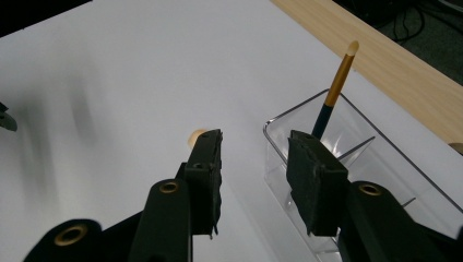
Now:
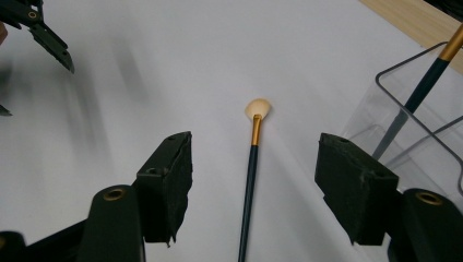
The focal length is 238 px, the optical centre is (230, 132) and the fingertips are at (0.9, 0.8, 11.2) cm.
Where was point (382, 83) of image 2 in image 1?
[269, 132]
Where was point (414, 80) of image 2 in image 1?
[306, 123]
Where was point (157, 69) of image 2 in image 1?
[109, 109]
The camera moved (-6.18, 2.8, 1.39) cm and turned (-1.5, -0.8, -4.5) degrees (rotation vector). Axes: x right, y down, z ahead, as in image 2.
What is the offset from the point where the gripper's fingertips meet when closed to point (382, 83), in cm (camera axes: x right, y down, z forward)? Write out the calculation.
Match in image 1: (269, 132)
Lens distortion: small
With the camera's turn undone = (269, 132) rotated by (1.5, 0.8, 4.5) degrees = (273, 129)
Disparity in x = 273 - 382 = -109 px
Pixels from centre = 273 - 230 = 43 px
Depth = (focal length * move right - pixels from centre * move ahead) / disparity = (238 * (-6.18) - 43 * 1.39) / (-109) = (-1470.84 - 59.77) / (-109) = -1530.61 / (-109) = 14.0 cm
Right of the camera ≈ 9.1 cm
Down from the camera ≈ -2.9 cm
Offset = (right, down, depth) - fingertips = (9.1, -2.9, 14.0) - (0.9, 0.8, 11.2) = (8.2, -3.7, 2.8) cm
Is that point where the fingertips would close? no
